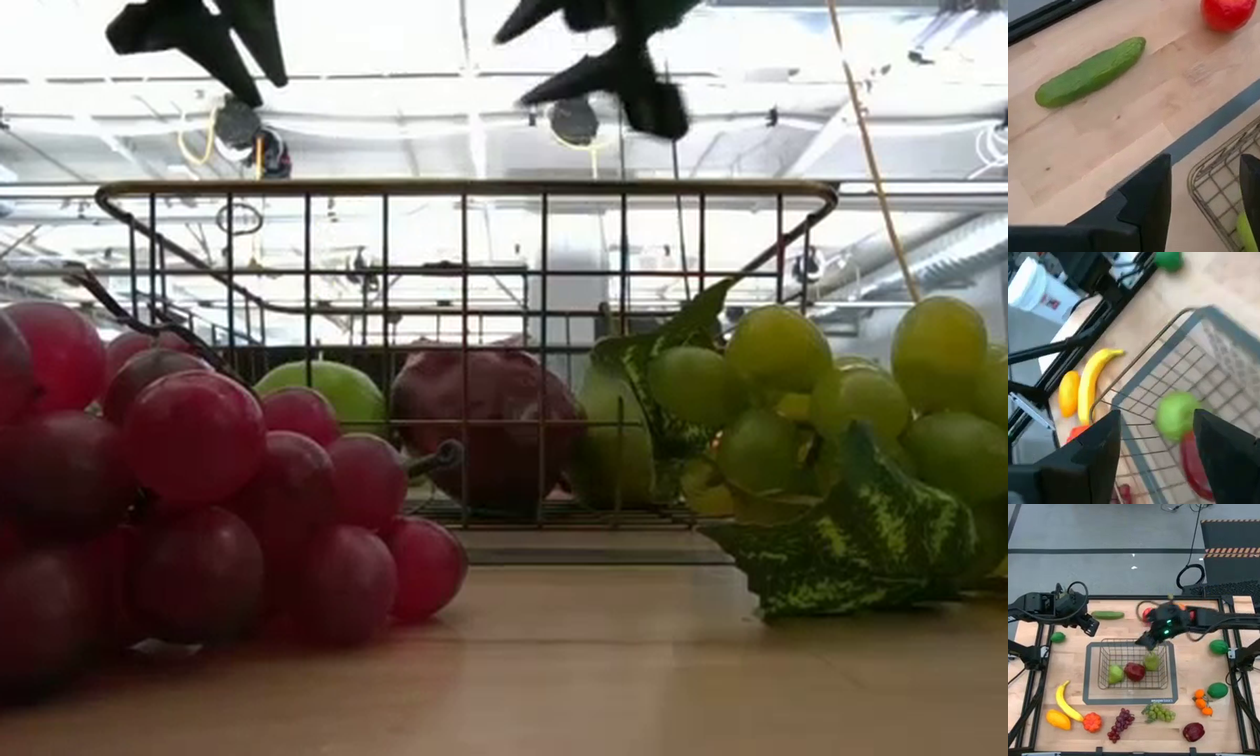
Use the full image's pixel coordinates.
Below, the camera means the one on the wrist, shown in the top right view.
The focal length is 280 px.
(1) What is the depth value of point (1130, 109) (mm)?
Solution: 398 mm.
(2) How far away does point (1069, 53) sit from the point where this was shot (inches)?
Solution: 16.3 in.
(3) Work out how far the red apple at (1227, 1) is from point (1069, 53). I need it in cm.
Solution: 23.2 cm.
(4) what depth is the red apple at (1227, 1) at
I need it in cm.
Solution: 35.8 cm.
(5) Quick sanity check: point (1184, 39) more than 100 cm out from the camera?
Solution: No.
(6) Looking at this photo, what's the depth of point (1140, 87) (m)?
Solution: 0.404 m.
